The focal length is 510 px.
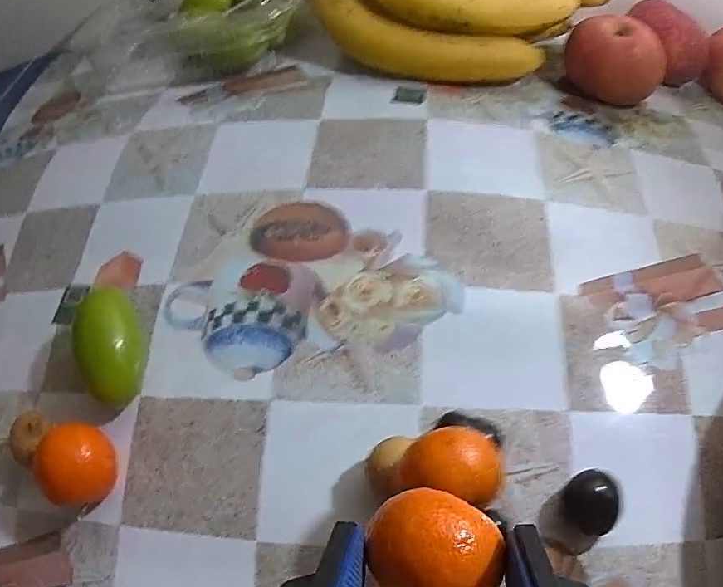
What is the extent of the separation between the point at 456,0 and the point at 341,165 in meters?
0.140

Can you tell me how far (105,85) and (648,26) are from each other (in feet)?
1.433

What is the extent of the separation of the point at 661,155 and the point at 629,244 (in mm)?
95

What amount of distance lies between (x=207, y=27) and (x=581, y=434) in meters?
0.348

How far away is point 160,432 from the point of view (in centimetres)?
21.1

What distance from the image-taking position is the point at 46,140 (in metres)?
0.338

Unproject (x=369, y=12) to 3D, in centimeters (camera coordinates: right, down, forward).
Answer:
(-0.1, -19.8, 31.9)

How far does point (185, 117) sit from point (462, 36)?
0.628ft

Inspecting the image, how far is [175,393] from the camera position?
0.221 meters

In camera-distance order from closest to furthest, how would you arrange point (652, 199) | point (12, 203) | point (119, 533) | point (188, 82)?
1. point (119, 533)
2. point (652, 199)
3. point (12, 203)
4. point (188, 82)

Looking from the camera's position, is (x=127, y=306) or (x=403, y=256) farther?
(x=403, y=256)

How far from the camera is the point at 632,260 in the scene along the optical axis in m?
0.247

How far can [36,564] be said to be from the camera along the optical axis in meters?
0.179

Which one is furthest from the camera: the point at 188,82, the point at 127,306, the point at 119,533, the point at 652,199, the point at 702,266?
the point at 188,82

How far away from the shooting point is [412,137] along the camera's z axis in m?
0.297

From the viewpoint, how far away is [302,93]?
32.9cm

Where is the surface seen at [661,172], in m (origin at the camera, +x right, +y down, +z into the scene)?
(0.188, -0.088, 0.283)

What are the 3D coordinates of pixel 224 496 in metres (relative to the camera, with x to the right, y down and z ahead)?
(-0.059, 0.081, 0.194)

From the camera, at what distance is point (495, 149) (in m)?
0.290

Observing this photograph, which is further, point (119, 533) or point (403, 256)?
point (403, 256)

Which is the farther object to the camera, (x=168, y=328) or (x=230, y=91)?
(x=230, y=91)

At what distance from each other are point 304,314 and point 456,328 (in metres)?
0.070

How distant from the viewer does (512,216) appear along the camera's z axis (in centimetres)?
26.3
